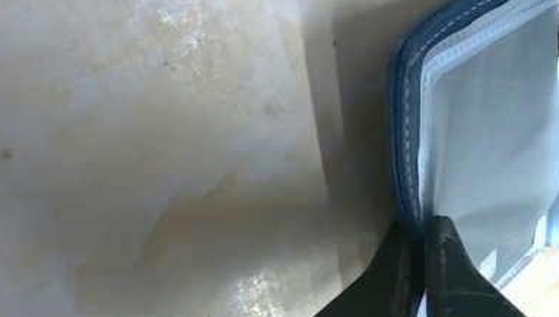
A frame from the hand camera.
which farther the point at (190,43) vs the point at (491,41): the point at (491,41)
the point at (24,289) z-depth: 0.106 metres
nearer the camera, the point at (476,155) or the point at (92,83): the point at (92,83)
straight-line distance the point at (92,83) to the point at (476,155): 0.085 metres
the point at (92,38)-the point at (318,105) closer to camera: the point at (92,38)
Distance (the point at (24,289), the point at (190,43)): 0.045 metres
true distance the point at (318,105) to the point at (92,38): 0.044 metres
